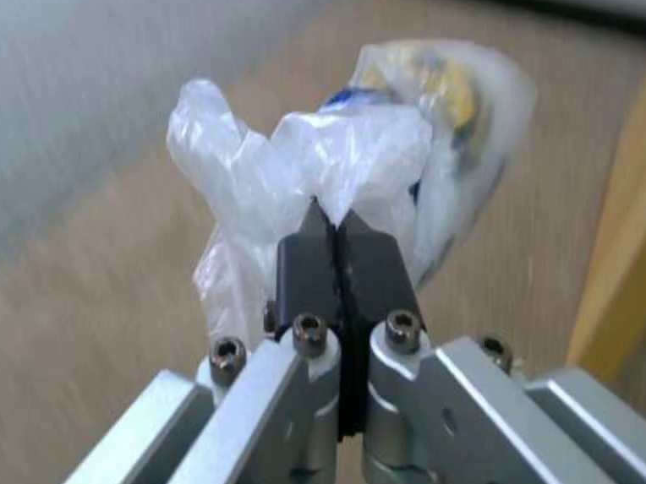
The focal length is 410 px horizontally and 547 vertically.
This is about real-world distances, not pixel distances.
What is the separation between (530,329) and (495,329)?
0.037 meters

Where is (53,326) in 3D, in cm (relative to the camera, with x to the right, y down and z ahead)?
(-31.1, 7.3, 44.9)

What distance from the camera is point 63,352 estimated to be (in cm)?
43.0

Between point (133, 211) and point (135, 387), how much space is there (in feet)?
0.756

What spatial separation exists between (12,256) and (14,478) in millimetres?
260

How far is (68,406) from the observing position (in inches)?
15.48

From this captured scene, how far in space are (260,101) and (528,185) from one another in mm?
439

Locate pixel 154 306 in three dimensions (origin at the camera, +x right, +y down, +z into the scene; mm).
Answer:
(-198, 56, 467)

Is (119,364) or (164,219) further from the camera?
(164,219)

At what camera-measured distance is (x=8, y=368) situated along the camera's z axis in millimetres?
417

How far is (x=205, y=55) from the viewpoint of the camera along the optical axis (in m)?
0.868

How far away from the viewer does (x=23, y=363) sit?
0.421 meters

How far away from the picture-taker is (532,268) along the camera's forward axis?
0.504 metres

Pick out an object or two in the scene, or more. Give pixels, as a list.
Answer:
- crumpled clear wrapper (342,150)

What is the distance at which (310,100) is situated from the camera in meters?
0.725

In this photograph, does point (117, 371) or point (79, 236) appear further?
point (79, 236)

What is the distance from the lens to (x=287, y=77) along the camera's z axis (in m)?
0.771
